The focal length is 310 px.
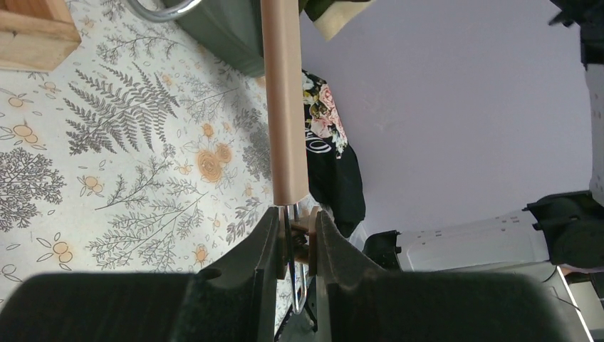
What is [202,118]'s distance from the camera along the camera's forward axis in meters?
0.425

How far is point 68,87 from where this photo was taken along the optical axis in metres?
0.277

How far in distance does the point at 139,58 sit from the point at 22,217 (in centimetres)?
22.3

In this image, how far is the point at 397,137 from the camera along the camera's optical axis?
756 millimetres

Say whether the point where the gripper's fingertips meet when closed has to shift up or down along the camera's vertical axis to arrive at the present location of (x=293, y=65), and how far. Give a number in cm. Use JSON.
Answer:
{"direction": "up", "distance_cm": 6.4}

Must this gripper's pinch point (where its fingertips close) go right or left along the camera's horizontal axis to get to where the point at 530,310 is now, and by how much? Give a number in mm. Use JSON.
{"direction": "right", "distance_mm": 26}

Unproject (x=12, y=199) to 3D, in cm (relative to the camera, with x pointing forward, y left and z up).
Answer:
(21.6, 20.7, -1.9)

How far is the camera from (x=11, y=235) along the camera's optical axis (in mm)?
209

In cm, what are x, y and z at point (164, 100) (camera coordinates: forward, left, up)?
(37.5, 17.1, 9.1)

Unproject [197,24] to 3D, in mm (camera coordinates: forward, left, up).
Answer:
(439, 153, 215)

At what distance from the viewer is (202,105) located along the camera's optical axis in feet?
1.427

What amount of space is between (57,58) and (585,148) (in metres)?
0.899

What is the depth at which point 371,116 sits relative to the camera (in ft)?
2.487

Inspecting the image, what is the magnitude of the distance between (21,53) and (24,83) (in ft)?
0.106

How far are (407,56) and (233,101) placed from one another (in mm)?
424

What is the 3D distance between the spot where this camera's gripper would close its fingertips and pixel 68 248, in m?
0.203

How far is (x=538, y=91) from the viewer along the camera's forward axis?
637 millimetres

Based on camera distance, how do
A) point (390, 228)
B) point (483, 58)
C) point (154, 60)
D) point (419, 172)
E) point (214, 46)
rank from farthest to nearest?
point (390, 228)
point (419, 172)
point (483, 58)
point (214, 46)
point (154, 60)

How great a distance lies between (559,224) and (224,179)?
444 mm

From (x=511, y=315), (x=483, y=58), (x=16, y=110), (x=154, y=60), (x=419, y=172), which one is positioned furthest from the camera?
(x=419, y=172)

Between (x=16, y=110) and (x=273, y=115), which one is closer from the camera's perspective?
(x=273, y=115)

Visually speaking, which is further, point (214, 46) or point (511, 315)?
point (214, 46)

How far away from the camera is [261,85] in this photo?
0.615 m

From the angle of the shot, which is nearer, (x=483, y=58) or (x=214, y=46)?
(x=214, y=46)

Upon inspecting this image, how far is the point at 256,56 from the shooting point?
1.639ft

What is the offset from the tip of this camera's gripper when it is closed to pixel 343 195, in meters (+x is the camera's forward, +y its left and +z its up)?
(0.511, -0.089, -0.027)

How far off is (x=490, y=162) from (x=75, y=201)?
77.8cm
